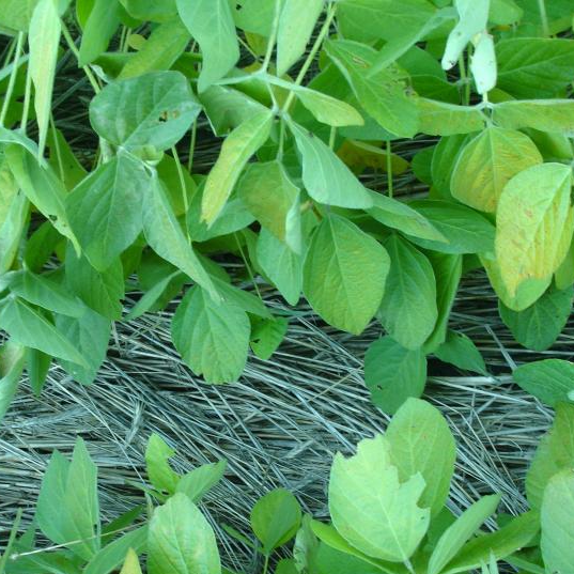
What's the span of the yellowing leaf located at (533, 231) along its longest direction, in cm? approximately 9.6 cm
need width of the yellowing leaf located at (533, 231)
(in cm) approximately 5.0 cm
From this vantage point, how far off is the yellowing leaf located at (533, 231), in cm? approximately 95.9 cm
